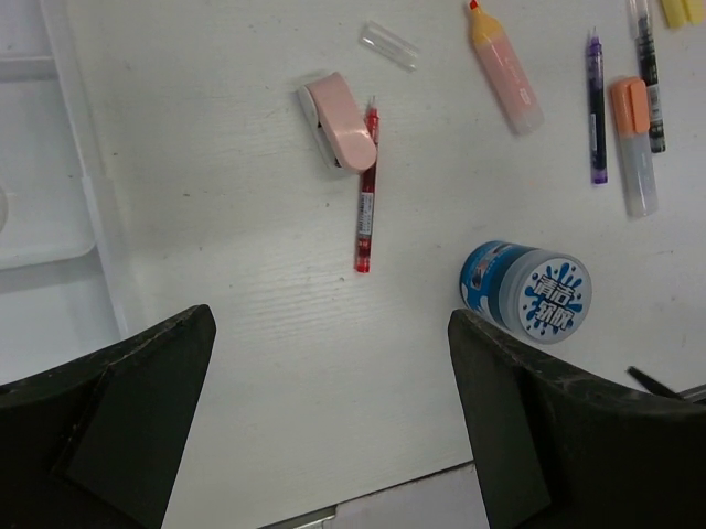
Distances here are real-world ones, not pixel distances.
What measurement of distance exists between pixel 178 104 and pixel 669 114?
40.6cm

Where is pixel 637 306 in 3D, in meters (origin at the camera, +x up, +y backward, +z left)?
(-0.037, -0.411, -0.280)

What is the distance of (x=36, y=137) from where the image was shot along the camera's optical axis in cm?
24.9

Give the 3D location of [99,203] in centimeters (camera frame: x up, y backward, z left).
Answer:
(3.7, -24.1, 13.7)

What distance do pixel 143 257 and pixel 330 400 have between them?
0.173 meters

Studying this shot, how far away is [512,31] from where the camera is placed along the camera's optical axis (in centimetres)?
32.2

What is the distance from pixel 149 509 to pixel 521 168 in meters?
0.338

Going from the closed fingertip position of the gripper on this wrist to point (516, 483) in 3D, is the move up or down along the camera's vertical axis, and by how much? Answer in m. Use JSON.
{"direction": "down", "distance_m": 0.029}

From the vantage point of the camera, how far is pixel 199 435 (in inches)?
12.38

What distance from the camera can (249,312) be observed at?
30.7 cm

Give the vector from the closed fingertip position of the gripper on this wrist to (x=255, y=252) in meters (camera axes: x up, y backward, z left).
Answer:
(0.028, -0.151, 0.057)

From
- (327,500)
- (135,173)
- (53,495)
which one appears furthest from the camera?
(327,500)

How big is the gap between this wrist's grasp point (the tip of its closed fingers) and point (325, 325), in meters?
0.178

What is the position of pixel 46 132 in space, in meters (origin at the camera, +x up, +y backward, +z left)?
(0.079, -0.250, 0.174)

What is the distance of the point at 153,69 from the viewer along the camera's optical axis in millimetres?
262

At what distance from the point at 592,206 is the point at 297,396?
0.974 feet

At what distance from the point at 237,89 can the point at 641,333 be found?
0.426 m

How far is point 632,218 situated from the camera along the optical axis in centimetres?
38.9

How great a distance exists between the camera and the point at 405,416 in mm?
361

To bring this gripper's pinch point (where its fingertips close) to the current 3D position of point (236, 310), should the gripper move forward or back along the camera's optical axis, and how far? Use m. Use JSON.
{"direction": "forward", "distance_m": 0.155}

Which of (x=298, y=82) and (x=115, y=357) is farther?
(x=298, y=82)

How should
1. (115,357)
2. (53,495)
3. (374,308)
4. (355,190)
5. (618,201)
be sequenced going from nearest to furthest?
(53,495), (115,357), (355,190), (374,308), (618,201)

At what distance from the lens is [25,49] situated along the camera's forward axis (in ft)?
0.787

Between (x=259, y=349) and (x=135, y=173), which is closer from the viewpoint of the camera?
(x=135, y=173)

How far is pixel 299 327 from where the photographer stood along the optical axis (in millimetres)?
320

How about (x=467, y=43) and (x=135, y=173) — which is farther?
(x=467, y=43)

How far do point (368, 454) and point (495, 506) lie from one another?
0.272 m
